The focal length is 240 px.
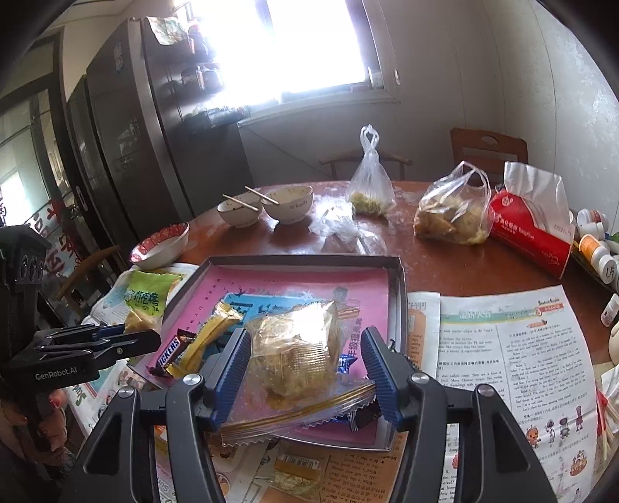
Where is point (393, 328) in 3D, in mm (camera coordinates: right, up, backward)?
(90, -60, -231)

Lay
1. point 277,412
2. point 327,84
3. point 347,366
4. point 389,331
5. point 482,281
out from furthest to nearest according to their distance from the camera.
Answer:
point 327,84, point 482,281, point 389,331, point 347,366, point 277,412

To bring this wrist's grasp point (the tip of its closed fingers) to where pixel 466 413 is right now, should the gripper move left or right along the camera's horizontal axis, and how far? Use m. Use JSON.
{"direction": "right", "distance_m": 0.055}

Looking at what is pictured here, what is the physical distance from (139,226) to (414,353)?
1.337m

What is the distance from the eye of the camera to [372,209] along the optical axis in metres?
0.459

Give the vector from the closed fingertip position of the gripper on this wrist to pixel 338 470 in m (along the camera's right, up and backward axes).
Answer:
(0.025, -0.129, -0.014)

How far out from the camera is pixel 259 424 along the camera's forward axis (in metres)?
0.102

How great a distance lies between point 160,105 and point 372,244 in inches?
39.69

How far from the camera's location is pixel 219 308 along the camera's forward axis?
0.928 ft

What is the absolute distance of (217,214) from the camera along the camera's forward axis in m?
0.666

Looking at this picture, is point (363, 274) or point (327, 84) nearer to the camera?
point (363, 274)

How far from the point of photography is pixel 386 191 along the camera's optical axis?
1.390 feet

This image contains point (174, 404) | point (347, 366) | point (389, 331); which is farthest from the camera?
point (389, 331)

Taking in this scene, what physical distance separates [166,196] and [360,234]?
0.866 metres

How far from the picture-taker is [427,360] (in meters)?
0.204

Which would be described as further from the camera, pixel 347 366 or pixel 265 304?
pixel 265 304

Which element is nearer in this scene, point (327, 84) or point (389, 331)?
point (389, 331)

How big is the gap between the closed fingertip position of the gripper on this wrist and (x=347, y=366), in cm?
8.6

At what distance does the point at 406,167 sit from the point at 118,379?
1367 mm

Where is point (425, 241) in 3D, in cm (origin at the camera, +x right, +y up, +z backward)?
(20.3, 5.1, -36.8)

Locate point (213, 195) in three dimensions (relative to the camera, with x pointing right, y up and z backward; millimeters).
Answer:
(-464, 375, -1072)

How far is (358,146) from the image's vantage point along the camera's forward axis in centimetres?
112.2

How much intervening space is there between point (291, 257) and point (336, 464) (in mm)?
264

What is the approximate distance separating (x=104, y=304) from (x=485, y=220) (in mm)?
788

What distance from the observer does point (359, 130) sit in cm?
106.4

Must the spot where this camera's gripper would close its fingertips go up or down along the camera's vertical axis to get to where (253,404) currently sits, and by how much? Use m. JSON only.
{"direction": "down", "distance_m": 0.034}

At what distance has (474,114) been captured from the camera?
0.789m
